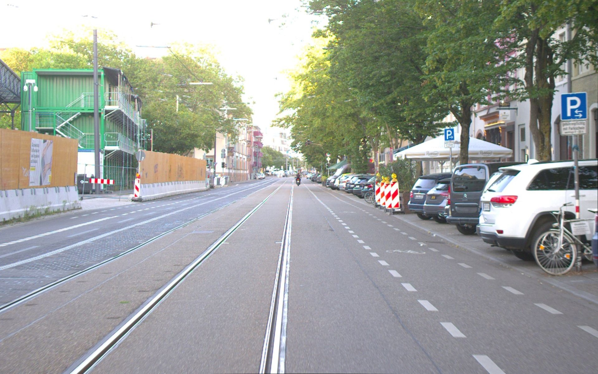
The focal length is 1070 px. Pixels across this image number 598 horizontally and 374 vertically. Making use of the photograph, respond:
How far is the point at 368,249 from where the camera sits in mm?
21542

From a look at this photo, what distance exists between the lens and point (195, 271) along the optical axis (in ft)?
54.7

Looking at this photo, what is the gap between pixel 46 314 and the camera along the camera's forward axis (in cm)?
1142

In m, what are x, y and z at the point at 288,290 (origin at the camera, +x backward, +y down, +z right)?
(-14.03, 1.39, -0.11)

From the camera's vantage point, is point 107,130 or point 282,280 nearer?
point 282,280

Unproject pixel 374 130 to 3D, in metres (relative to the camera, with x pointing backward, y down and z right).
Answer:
(-79.03, -3.86, 5.73)

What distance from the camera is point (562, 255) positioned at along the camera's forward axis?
16.3 m

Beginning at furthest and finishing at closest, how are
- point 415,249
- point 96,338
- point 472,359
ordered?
point 415,249 > point 96,338 > point 472,359

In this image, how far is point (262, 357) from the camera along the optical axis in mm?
8786

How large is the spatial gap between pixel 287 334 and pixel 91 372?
2.32m

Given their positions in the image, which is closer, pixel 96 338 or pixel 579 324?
pixel 96 338

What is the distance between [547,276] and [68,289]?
7295mm

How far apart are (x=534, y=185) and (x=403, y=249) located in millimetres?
4694

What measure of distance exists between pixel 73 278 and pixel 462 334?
23.1 ft

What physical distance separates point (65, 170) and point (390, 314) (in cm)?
3237

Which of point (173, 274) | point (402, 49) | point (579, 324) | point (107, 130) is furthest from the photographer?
point (107, 130)

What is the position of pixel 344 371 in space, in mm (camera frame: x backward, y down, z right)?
(-8249, 1446, 369)

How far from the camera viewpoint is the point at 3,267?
17344mm

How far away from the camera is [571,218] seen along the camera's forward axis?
16.5 meters

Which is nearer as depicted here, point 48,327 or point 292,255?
point 48,327

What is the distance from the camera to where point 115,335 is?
32.7 feet

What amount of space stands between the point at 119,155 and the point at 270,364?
69987mm

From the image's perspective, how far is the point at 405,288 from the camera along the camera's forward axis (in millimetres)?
14392
